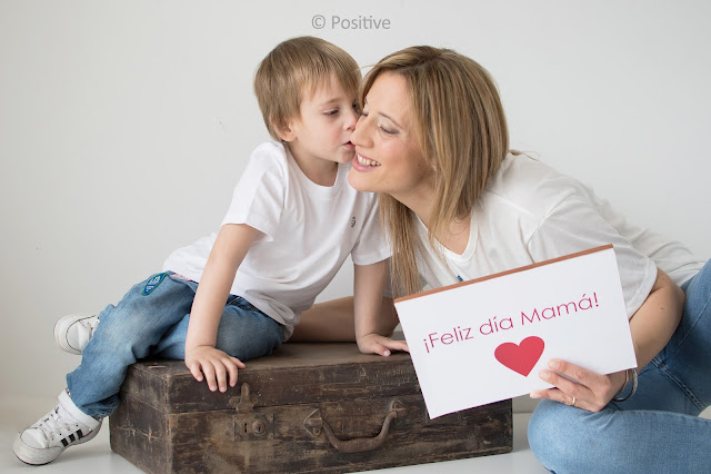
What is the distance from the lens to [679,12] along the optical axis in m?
2.32

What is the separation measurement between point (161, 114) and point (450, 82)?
891 millimetres

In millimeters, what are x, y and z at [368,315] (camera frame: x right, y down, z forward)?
(24, 149, 1713)

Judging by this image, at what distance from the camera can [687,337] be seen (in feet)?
4.81

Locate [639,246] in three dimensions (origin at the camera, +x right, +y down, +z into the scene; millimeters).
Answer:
(498, 17, 1579)

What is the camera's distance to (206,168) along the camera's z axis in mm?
2123

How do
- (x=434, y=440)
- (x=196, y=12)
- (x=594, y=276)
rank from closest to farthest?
(x=594, y=276) < (x=434, y=440) < (x=196, y=12)

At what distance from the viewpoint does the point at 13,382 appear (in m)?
2.10

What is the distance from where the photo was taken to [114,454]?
5.45 ft

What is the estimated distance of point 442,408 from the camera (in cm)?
130

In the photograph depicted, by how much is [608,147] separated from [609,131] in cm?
4

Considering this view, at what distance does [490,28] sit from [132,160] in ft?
3.05

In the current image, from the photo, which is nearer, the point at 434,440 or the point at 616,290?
the point at 616,290

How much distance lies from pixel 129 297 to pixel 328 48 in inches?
22.6

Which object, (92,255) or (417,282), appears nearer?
(417,282)

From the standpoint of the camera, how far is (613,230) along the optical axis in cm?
142

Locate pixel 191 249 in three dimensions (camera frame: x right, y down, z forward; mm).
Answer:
(-320, 25, 1755)

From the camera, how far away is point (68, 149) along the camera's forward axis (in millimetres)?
2062

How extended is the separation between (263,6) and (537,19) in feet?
2.26

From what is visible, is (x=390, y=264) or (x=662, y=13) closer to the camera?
(x=390, y=264)

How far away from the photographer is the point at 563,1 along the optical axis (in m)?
2.28

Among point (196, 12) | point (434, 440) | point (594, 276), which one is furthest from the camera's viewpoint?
point (196, 12)

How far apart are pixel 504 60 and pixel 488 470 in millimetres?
1096
